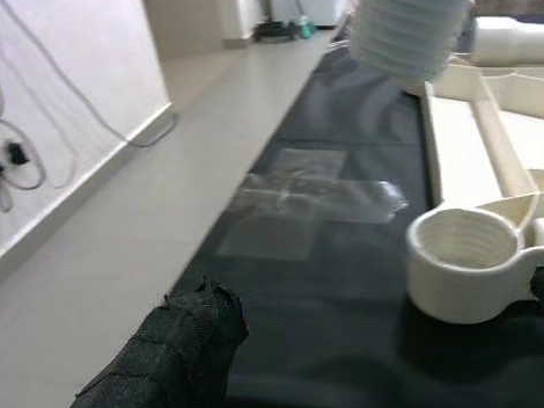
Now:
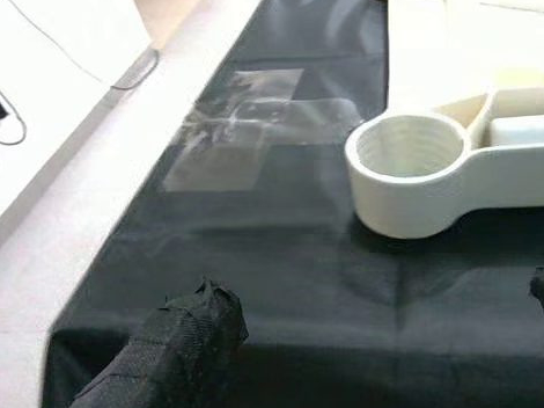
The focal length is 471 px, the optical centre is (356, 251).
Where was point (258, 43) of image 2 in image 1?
[304, 125]
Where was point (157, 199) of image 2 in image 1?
[215, 262]
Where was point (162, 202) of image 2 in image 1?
[219, 265]
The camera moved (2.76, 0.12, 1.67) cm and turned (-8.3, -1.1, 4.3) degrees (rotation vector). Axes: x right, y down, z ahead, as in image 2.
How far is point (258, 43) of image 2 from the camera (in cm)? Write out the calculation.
In image 1: (304, 125)
Lens distortion: small
Corrected for the turn = (304, 125) rotated by (8.3, 1.1, -4.3) degrees = (298, 53)
Shift in x = 298 − 258 = 40 px
Pixels from centre = 298 − 356 = -58 px
Depth = (focal length × move right − pixels from centre × move ahead) ÷ shift = (471 × 2.76 − (-58) × 1.67) ÷ 40 = (1299.96 − (-96.86)) ÷ 40 = 1396.82 ÷ 40 = 34.9 cm
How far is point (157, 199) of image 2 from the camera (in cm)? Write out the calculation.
In image 1: (215, 262)
Lens distortion: small
Corrected for the turn = (215, 262) rotated by (8.3, 1.1, -4.3) degrees = (223, 204)
Shift in x = 223 − 157 = 66 px
Pixels from centre = 223 − 356 = -133 px
Depth = (focal length × move right − pixels from centre × move ahead) ÷ shift = (471 × 2.76 − (-133) × 1.67) ÷ 66 = (1299.96 − (-222.11)) ÷ 66 = 1522.07 ÷ 66 = 23.1 cm
